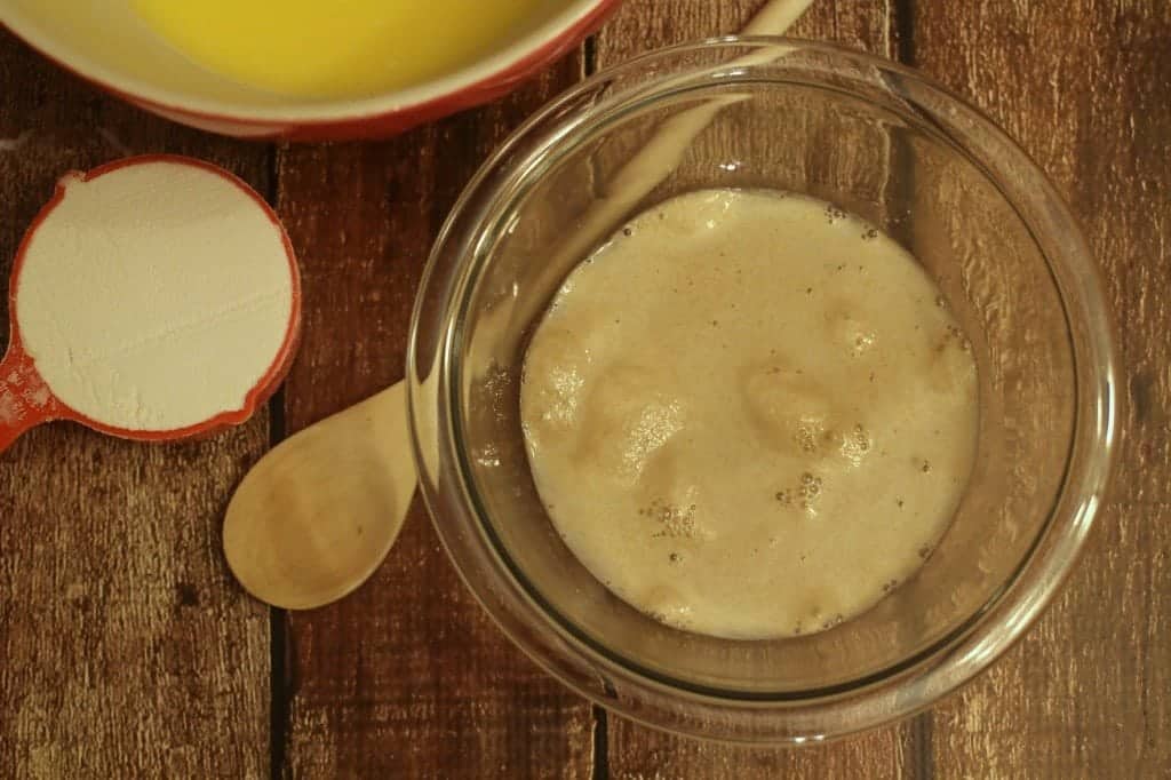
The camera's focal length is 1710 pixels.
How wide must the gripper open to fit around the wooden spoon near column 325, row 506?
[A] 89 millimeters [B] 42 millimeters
B
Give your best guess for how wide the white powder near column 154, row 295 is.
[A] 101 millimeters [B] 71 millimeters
B
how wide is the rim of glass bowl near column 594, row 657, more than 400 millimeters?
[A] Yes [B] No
B
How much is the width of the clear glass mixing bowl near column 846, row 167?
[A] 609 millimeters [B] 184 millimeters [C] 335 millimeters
B
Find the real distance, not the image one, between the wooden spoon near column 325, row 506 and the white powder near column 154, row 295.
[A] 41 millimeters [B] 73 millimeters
B
